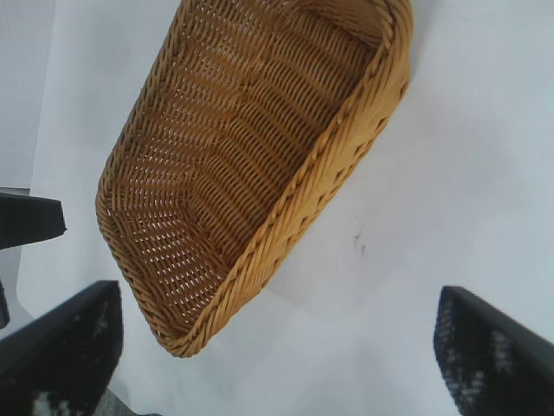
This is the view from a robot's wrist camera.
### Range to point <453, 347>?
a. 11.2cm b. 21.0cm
a. 11.2cm

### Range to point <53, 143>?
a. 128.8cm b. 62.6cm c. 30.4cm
b. 62.6cm

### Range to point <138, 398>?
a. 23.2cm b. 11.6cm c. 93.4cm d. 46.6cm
d. 46.6cm

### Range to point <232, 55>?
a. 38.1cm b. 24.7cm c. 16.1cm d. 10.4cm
a. 38.1cm

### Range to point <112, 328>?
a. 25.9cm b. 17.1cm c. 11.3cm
c. 11.3cm

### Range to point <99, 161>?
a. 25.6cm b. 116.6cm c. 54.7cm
c. 54.7cm

